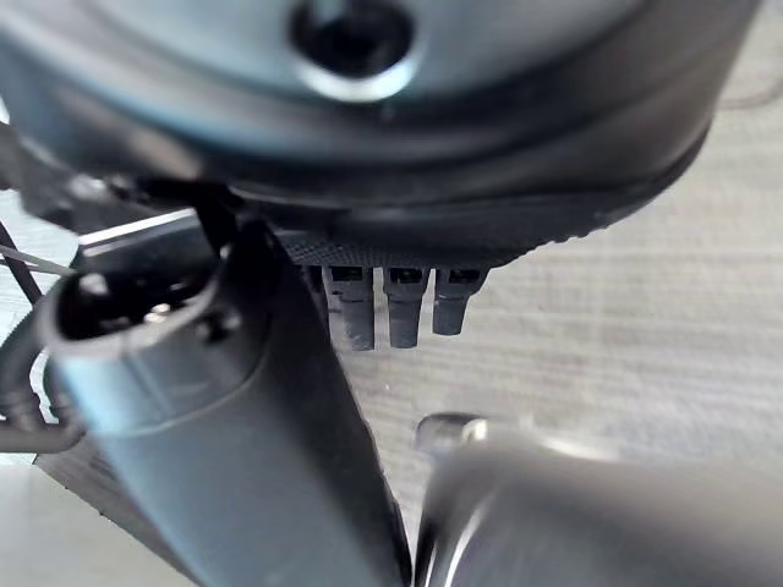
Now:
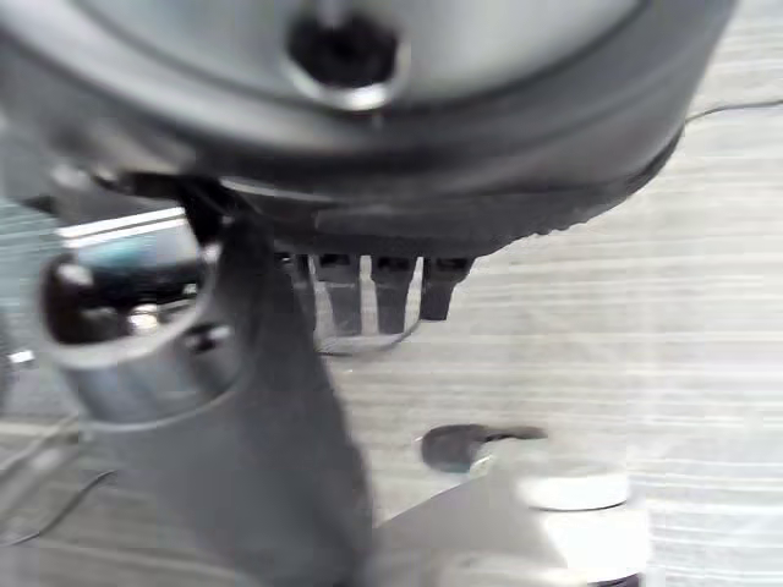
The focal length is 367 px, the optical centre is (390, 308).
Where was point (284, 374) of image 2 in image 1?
on the gripper
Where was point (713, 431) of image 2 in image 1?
[637, 420]
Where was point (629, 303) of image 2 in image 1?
[578, 295]
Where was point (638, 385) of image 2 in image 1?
[573, 369]
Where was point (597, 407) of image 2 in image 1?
[535, 384]
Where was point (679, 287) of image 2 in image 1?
[626, 284]
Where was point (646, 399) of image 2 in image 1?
[578, 382]
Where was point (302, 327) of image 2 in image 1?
on the gripper
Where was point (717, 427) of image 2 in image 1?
[641, 417]
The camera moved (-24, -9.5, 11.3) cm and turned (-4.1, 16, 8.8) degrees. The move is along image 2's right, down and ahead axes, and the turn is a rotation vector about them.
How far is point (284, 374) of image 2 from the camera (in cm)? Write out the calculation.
Match in image 1: it moves with the camera, so can't triangulate
Depth: about 6.4 cm
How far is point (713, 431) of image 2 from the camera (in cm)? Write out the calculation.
Match in image 1: (637, 420)
Lens distortion: small
Corrected for the turn = (637, 420) rotated by (4.1, -16, -8.8) degrees = (516, 353)
Shift in x = 516 - 713 = -197 px
Pixels from centre = 516 - 390 = 126 px
Depth = (focal length * move right - pixels from centre * move ahead) / shift = (367 * (-24) - 126 * 11.3) / (-197) = (-8808 - 1423.8) / (-197) = -10231.8 / (-197) = 51.9 cm
